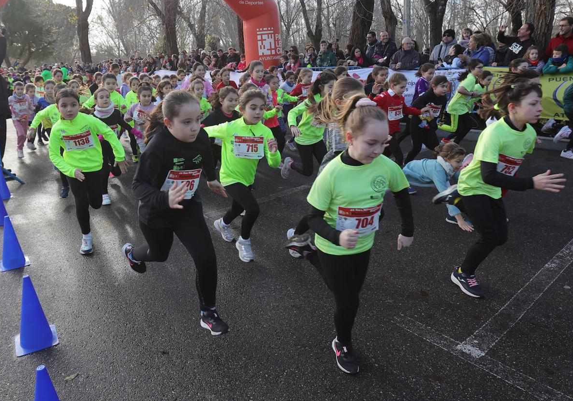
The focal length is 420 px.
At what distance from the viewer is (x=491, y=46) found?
10044mm

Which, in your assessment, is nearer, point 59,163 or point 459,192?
point 459,192

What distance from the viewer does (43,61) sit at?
52.4m

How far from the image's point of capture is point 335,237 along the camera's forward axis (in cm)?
242

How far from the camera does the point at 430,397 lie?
2641 millimetres

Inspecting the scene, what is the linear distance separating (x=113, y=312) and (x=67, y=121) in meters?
2.35

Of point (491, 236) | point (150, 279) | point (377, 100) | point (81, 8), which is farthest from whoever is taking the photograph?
point (81, 8)

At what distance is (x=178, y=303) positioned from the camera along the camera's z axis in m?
3.83

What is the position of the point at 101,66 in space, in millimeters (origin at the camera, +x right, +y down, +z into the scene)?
(-13951, -10121, 31474)

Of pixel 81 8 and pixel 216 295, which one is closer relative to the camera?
pixel 216 295

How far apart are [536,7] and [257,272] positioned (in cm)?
1010

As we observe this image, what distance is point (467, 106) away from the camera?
25.0ft

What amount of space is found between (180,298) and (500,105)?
3303mm

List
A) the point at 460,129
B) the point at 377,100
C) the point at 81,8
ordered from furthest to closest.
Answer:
the point at 81,8
the point at 460,129
the point at 377,100

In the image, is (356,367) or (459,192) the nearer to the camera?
(356,367)

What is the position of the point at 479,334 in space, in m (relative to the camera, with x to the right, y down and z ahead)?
(1.48, 1.02, 3.21)

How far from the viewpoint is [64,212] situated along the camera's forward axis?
257 inches

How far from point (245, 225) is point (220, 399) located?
2.06 meters

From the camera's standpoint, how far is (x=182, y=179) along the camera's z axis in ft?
10.6

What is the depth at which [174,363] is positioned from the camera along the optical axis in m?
3.05

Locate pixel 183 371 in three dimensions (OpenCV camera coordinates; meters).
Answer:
(-0.73, 1.21, 2.96)

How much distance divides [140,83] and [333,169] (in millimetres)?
7467

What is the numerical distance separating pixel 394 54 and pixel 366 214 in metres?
10.0
